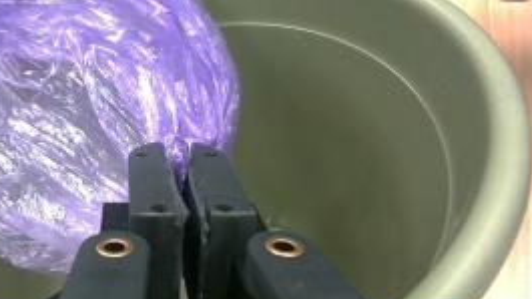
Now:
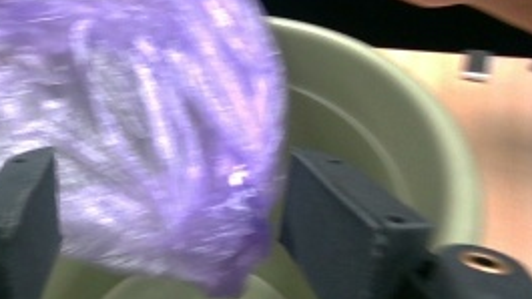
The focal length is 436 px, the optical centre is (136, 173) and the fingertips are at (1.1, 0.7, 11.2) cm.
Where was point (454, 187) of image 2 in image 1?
[499, 115]
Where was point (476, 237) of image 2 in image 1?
[525, 169]
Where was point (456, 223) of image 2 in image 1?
[503, 155]
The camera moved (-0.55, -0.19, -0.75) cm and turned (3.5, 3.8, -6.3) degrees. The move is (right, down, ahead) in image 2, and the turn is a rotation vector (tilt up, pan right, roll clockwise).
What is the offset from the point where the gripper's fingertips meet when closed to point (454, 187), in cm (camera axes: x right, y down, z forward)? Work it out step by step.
Same point in image 1: (499, 115)
Lens distortion: small
Corrected for the turn = (499, 115) rotated by (-3.5, -3.8, 6.3) degrees = (454, 181)
Disparity in y = 181 - 187 = -6 px, too small to triangulate
Depth ≈ 12.6 cm
Right of the camera = (x - centre x) · depth / focal length = (454 - 136) · 12.6 / 436 = 9.2 cm
Down from the camera = (y - centre y) · depth / focal length = (187 - 173) · 12.6 / 436 = 0.4 cm
From the fingertips = (right, down, depth) - fingertips = (9.2, 0.4, 12.6) - (1.1, 0.7, 11.2) = (8.1, -0.3, 1.4) cm
Would the fingertips close on that exact spot? no
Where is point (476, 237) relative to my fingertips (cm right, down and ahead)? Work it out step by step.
Same point in image 1: (525, 169)
Lens distortion: small
Corrected for the turn = (525, 169) rotated by (-3.5, -3.8, 6.3) degrees = (474, 234)
Disparity in y = 234 - 237 = -3 px, too small to triangulate
Depth ≈ 10.6 cm
Right of the camera = (x - centre x) · depth / focal length = (476 - 136) · 10.6 / 436 = 8.3 cm
Down from the camera = (y - centre y) · depth / focal length = (237 - 173) · 10.6 / 436 = 1.6 cm
From the fingertips = (right, down, depth) - fingertips = (8.3, 1.6, 10.6) - (1.1, 0.7, 11.2) = (7.2, 0.9, -0.6) cm
Would the fingertips close on that exact spot? no
